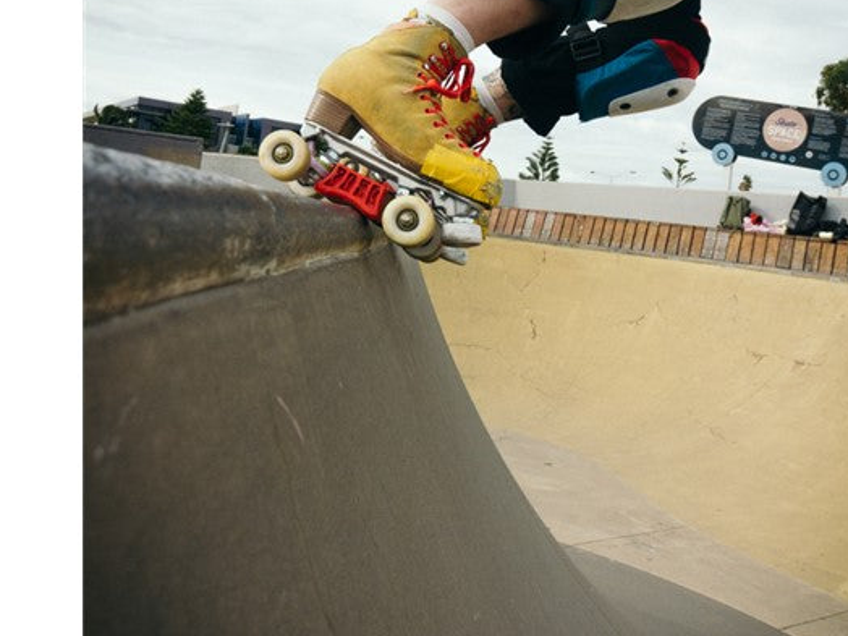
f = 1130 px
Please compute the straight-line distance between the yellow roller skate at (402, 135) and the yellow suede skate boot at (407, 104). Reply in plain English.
Around 33 millimetres, point to point.
